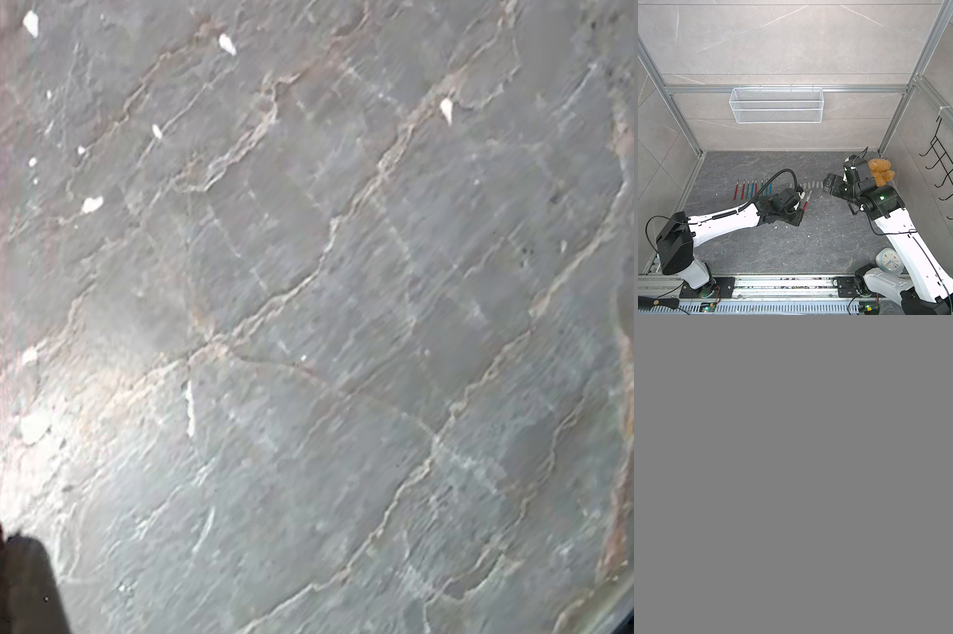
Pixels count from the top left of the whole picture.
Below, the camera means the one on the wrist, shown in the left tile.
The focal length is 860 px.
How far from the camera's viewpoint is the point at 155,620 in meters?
0.249

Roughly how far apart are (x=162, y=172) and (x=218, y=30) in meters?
0.042

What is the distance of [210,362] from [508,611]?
0.423 feet

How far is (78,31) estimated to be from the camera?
215 mm

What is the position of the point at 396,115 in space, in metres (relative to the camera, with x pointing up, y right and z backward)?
(0.057, 0.022, -0.283)

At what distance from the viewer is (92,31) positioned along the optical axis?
21.7 centimetres

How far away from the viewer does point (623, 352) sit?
35.0 centimetres

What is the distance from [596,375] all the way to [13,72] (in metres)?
0.218

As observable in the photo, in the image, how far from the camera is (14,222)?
0.210 metres

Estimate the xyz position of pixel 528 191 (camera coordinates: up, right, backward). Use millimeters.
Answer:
(40, 62, -319)

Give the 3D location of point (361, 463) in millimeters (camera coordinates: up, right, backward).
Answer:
(-38, 9, -287)

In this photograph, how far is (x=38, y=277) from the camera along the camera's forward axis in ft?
0.709

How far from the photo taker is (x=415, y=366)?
29.6 centimetres

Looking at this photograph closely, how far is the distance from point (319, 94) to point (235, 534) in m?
0.118

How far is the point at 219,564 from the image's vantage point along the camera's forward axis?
26.0 centimetres

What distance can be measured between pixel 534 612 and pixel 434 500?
0.052m

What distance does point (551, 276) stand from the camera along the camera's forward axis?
0.327 meters
